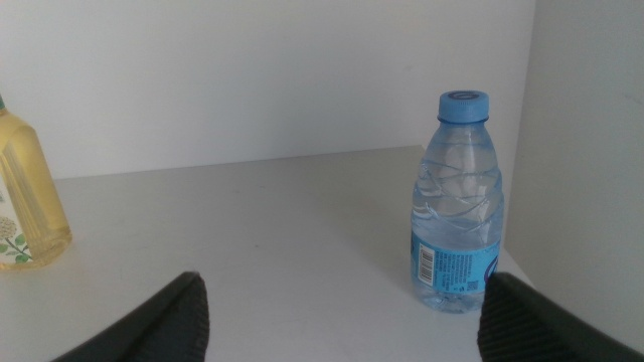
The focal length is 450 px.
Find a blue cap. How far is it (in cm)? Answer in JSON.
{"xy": [464, 107], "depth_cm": 29.7}
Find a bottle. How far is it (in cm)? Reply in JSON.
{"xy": [457, 211], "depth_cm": 31.6}
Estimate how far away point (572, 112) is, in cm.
53.9
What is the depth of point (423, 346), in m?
0.320
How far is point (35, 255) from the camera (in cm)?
43.7
